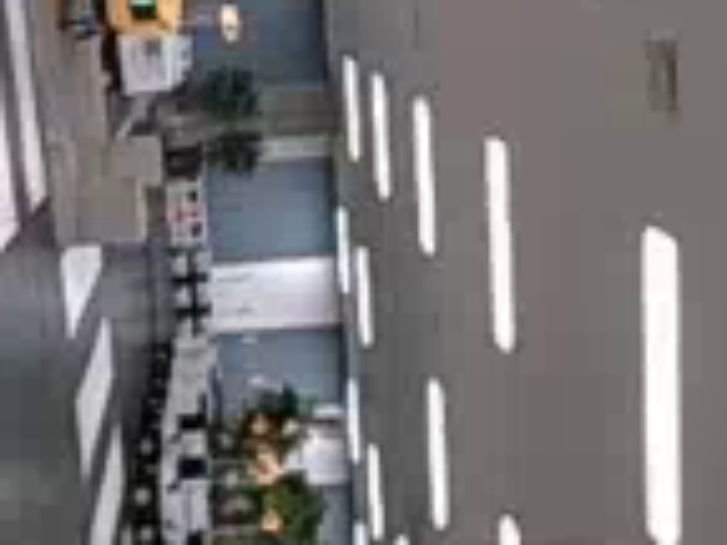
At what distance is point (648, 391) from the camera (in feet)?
15.15

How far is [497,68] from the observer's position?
651.0 cm

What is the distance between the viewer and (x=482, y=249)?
287.26 inches

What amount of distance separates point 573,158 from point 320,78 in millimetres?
7933

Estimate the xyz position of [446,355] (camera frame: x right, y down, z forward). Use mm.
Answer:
(574, 611, 8626)

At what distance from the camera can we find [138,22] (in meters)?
6.80

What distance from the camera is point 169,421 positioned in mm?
10454

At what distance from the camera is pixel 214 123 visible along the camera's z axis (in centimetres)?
1290.0

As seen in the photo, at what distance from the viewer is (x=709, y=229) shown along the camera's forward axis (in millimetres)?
3963

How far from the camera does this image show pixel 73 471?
658.0 centimetres

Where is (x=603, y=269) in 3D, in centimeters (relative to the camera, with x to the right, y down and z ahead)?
(99.8, -2.5, 505.6)

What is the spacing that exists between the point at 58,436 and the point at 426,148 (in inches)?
151.68

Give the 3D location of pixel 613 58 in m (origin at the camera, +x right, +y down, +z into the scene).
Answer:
(0.979, -0.877, 4.651)

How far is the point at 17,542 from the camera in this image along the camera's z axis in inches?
192.78
